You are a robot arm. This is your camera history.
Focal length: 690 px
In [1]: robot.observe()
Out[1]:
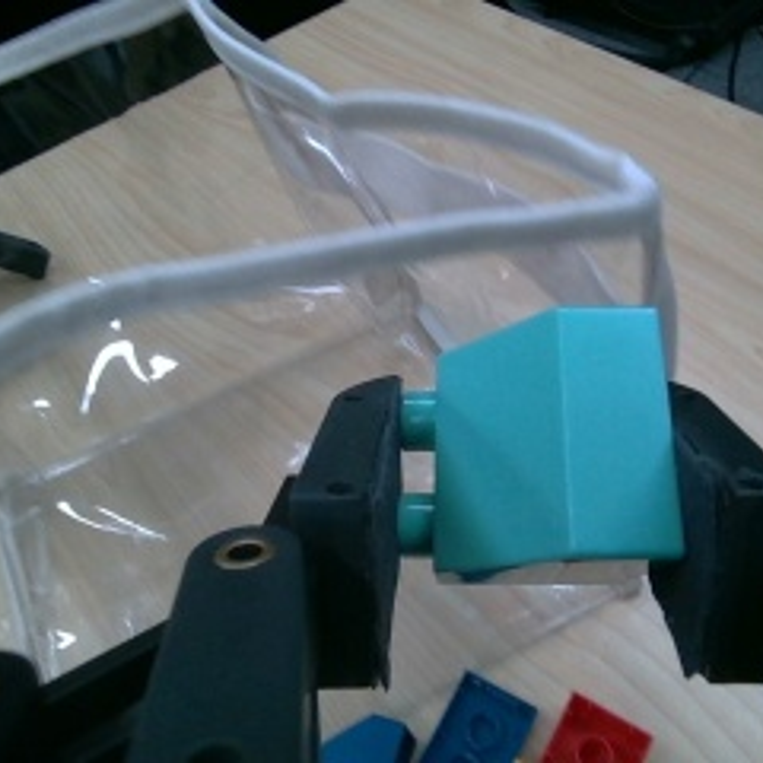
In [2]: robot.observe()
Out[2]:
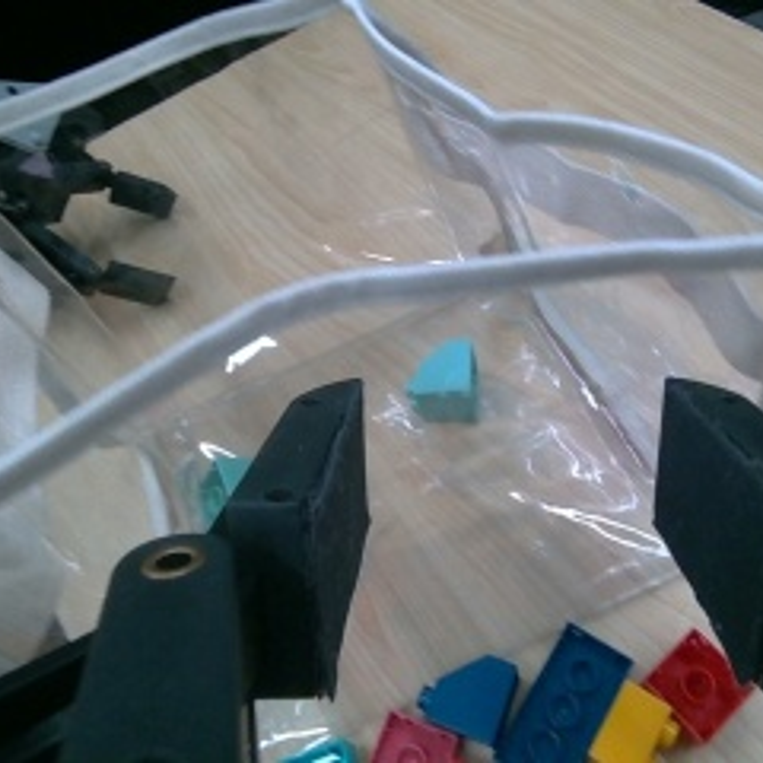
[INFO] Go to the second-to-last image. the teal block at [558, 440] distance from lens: 3.4 inches.
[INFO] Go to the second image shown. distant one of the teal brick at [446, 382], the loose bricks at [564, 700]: The teal brick.
